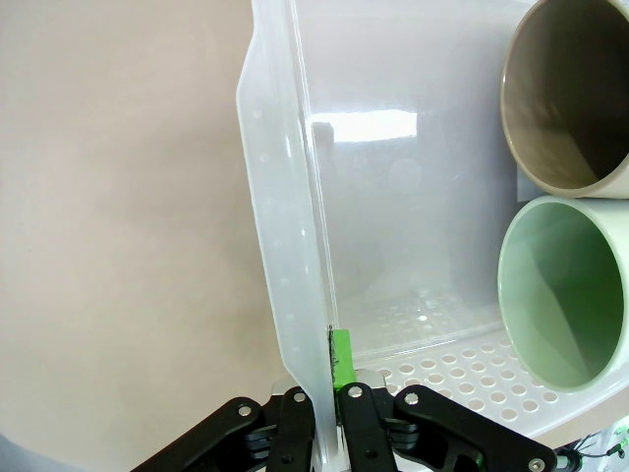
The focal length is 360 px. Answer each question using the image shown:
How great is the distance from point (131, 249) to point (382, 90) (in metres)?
0.162

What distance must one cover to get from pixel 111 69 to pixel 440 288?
0.224m

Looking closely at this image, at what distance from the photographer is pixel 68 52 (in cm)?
15.5

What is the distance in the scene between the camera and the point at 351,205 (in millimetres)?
180

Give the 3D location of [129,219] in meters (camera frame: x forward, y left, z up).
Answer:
(0.183, 0.104, 0.012)

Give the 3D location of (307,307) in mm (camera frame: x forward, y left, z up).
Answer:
(91, 2, -17)

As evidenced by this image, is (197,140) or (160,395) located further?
(160,395)

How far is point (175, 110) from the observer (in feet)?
0.548

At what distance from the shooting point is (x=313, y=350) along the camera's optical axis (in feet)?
0.308

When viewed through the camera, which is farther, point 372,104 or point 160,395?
point 160,395

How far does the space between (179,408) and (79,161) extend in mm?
175

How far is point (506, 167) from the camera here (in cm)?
17.4

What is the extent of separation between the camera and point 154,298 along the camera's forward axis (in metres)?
0.195

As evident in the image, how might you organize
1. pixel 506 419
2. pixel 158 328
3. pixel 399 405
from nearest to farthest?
pixel 399 405, pixel 506 419, pixel 158 328

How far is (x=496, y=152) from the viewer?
17.1cm

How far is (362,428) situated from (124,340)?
18.4 centimetres

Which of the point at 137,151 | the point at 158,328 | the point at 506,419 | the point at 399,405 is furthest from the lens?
the point at 158,328

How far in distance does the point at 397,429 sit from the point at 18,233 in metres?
0.255

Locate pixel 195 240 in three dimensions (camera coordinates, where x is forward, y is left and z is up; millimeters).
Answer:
(186, 64, 0)

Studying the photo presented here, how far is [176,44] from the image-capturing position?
0.516 ft

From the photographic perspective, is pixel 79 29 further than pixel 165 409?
No

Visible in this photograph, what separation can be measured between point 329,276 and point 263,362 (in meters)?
0.069

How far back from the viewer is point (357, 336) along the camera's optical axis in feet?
0.659
